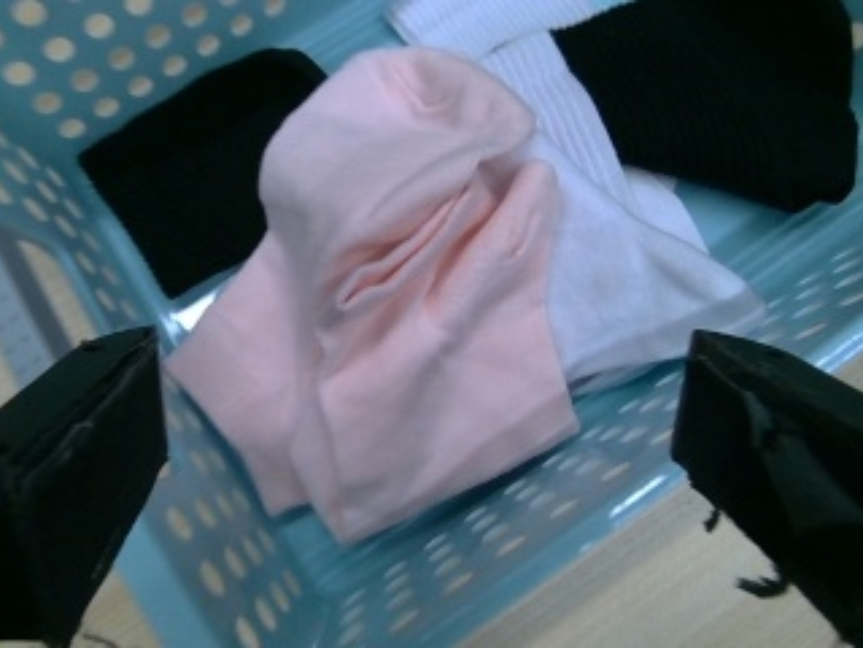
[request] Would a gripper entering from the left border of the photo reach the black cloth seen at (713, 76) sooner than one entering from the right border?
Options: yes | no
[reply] no
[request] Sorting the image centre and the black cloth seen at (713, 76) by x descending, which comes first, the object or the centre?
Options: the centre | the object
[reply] the object
